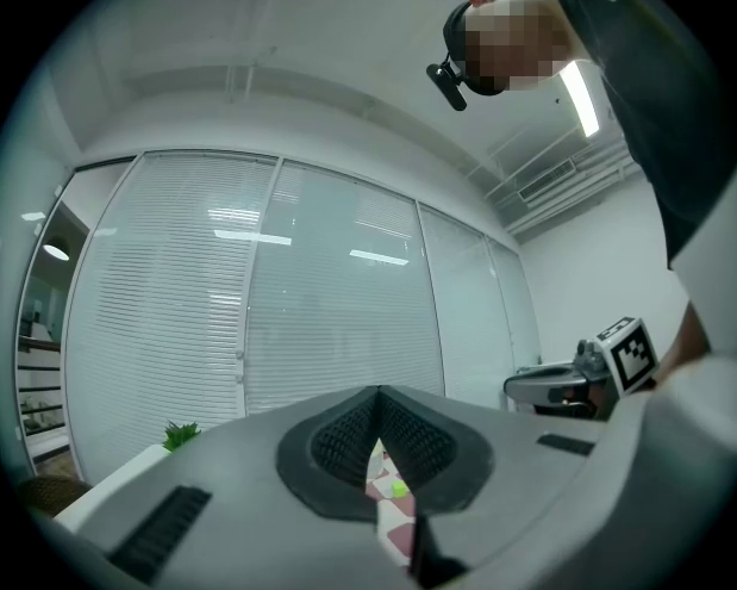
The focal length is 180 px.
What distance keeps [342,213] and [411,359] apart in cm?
102.3

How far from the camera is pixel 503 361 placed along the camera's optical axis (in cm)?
140.3

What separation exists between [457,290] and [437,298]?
281 mm

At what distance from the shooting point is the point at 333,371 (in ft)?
2.646

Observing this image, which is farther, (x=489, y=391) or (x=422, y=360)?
(x=489, y=391)

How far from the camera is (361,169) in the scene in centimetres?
140.0

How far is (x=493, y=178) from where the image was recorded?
2.123 m

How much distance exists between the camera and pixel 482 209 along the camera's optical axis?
2304 millimetres

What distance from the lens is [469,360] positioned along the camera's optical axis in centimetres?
121.9

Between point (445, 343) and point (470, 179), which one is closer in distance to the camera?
point (445, 343)

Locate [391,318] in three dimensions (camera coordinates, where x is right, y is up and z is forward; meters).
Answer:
(0.131, -0.139, 1.028)

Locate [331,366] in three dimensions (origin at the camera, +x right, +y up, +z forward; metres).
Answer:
(-0.176, -0.338, 0.810)

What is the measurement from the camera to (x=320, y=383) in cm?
76.4

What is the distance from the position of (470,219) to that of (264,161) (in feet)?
7.248

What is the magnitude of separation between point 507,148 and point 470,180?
0.731 m

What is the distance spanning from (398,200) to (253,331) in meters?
1.445

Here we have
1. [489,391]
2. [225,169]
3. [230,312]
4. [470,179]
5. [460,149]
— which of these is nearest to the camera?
[230,312]

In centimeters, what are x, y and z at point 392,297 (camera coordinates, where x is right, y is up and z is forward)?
(14.4, -1.5, 108.1)

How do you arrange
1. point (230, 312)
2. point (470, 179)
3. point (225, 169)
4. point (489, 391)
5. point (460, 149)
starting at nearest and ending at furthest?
point (230, 312) → point (225, 169) → point (489, 391) → point (460, 149) → point (470, 179)

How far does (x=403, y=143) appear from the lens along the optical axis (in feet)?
6.514

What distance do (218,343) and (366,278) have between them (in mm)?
817

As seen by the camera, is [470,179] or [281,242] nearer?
[281,242]

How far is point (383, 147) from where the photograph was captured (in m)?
1.730
